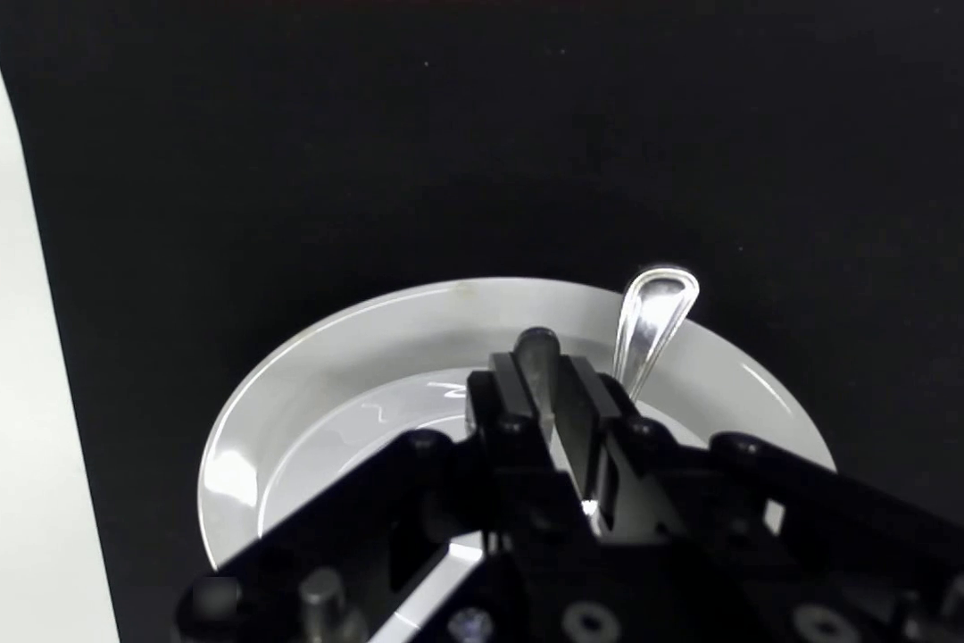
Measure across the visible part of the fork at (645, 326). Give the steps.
Physical span ≈ 1.7 cm
Edges: (620, 311), (669, 341)
Span in pixels = sqrt((669 - 620)^2 + (341 - 311)^2) = 57 px
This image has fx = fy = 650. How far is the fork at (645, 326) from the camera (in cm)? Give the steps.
Distance from the camera = focal length * physical span / span in pixels = 650 * 1.7 / 57 = 19.4 cm
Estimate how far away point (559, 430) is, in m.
0.162
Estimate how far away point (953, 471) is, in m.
0.240
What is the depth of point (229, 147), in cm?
21.4
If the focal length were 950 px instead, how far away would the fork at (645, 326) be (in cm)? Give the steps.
Distance from the camera = focal length * physical span / span in pixels = 950 * 1.7 / 57 = 28.3 cm
